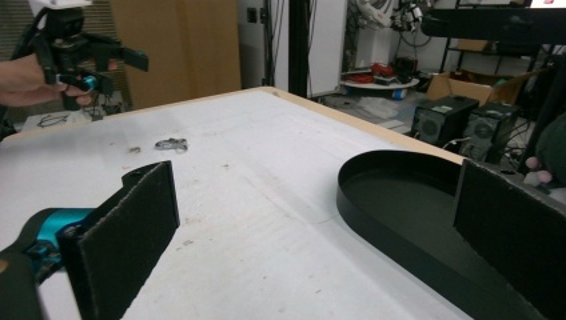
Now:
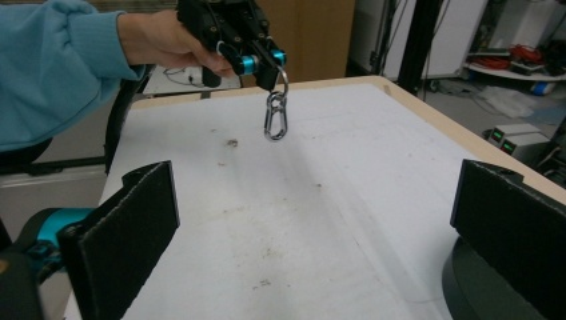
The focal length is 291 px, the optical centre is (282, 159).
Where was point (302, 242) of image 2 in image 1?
[217, 206]
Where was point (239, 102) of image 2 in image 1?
[136, 118]
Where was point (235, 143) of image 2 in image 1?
[138, 149]
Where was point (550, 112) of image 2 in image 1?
[408, 110]
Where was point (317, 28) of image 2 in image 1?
[207, 62]
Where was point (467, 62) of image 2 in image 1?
[342, 80]
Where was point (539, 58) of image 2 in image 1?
[392, 71]
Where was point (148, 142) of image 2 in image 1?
[35, 164]
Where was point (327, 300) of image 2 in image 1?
[247, 240]
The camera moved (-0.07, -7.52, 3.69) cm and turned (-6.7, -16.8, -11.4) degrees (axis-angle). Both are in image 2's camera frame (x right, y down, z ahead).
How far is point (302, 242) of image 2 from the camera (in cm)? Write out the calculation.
Match in image 1: (217, 206)
Lens distortion: small
Without the rotation = (217, 206) rotated by (6.7, 16.8, 11.4) degrees = (299, 166)
Shift in y = 166 - 242 = -76 px
Pixels from centre = 166 - 159 = 7 px
Depth = (focal length · move down - pixels from centre · move ahead) / shift = (291 · (-7.52) - 7 · 3.69) / (-76) = (-2188.32 - 25.83) / (-76) = -2214.15 / (-76) = 29.1 cm
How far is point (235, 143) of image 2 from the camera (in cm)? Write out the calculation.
Match in image 1: (138, 149)
Lens distortion: small
Without the rotation = (138, 149) rotated by (6.7, 16.8, 11.4) degrees = (239, 99)
Shift in y = 99 - 143 = -44 px
Pixels from centre = 99 - 159 = -60 px
Depth = (focal length · move down - pixels from centre · move ahead) / shift = (291 · (-7.52) - (-60) · 3.69) / (-44) = (-2188.32 - (-221.4)) / (-44) = -1966.92 / (-44) = 44.7 cm
